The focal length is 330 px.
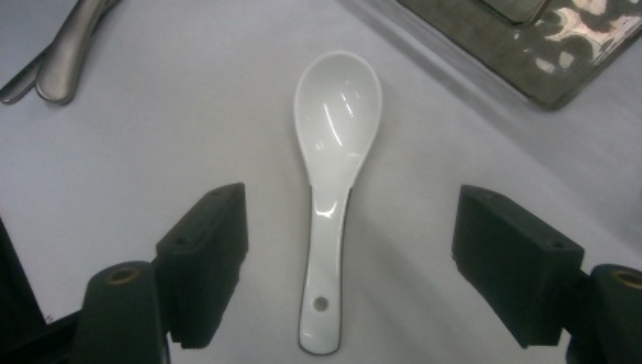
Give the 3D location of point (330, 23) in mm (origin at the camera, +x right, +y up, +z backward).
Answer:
(6, 95, -197)

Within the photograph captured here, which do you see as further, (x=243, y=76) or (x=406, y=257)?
(x=243, y=76)

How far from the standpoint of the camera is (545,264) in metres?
0.063

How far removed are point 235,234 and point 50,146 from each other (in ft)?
0.528

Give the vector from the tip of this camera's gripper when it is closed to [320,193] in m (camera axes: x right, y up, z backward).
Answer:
(-0.009, 0.002, -0.035)

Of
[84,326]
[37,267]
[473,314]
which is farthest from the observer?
[37,267]

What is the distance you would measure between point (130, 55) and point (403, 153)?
0.570 ft

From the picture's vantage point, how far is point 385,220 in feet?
0.501

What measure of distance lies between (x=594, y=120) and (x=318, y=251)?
5.97 inches

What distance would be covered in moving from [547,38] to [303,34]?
12.9cm

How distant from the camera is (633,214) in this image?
145 millimetres

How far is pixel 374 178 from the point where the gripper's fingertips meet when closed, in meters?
0.052

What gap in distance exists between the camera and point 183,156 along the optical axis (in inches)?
6.79

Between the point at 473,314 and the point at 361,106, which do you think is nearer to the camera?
the point at 473,314

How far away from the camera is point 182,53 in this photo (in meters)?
0.198

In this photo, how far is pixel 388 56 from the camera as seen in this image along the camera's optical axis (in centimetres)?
18.6

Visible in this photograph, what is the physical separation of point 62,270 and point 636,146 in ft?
0.920

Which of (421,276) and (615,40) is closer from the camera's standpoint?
(421,276)

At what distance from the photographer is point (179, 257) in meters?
0.065

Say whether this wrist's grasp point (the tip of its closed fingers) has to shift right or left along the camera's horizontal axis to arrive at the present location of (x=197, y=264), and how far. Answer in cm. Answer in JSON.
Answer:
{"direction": "left", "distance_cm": 3.4}

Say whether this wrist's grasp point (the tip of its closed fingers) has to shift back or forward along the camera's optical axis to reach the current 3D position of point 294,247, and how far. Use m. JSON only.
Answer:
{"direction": "forward", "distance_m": 0.039}

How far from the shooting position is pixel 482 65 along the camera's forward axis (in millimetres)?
177

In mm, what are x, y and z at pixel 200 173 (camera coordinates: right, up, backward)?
(-61, 4, -168)

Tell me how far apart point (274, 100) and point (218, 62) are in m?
0.045

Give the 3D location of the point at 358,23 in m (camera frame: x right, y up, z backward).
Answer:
(0.022, 0.095, -0.196)

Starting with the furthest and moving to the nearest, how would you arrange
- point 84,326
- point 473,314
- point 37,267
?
point 37,267 > point 473,314 > point 84,326

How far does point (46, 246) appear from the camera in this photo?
0.161 metres
